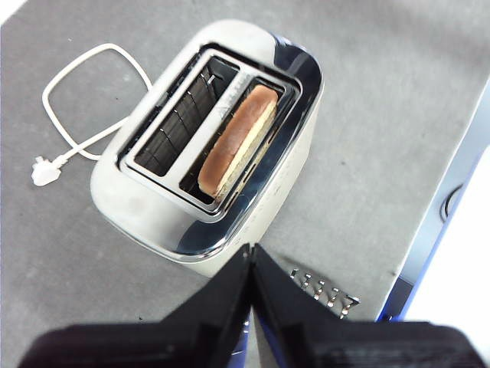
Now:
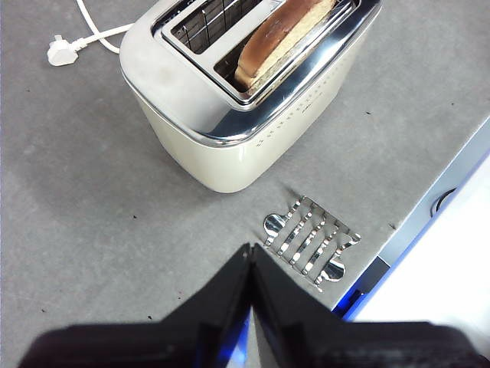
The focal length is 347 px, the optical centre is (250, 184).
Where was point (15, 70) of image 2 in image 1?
[6, 198]
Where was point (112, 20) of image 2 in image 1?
[87, 129]
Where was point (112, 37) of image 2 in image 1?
[90, 146]
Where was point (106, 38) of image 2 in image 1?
[84, 149]
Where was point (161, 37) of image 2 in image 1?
[126, 167]
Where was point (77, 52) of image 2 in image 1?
[59, 168]
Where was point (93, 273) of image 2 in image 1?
out of view
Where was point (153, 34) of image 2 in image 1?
[118, 166]
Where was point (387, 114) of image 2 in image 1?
[361, 160]
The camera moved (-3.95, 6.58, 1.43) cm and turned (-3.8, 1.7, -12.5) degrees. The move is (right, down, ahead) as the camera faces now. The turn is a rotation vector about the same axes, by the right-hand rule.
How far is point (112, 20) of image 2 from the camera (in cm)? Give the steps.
In image 1: (87, 129)
Lens distortion: small
Corrected for the turn = (87, 129) rotated by (3.8, -1.7, 12.5) degrees = (90, 68)
Parallax in y = 68 - 20 = 48 px
Pixels from centre = 68 - 184 = -116 px
Depth = (focal length * move down - pixels from centre * move ahead) / parallax = (347 * 6.58 - (-116) * 1.43) / 48 = (2283.26 - (-165.88)) / 48 = 2449.14 / 48 = 51.0 cm
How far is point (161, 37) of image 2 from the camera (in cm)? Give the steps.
In image 1: (126, 167)
Lens distortion: small
Corrected for the turn = (126, 167) rotated by (3.8, -1.7, 12.5) degrees = (123, 116)
Parallax in y = 116 - 37 = 79 px
Pixels from centre = 116 - 184 = -68 px
Depth = (focal length * move down - pixels from centre * move ahead) / parallax = (347 * 6.58 - (-68) * 1.43) / 79 = (2283.26 - (-97.24)) / 79 = 2380.5 / 79 = 30.1 cm
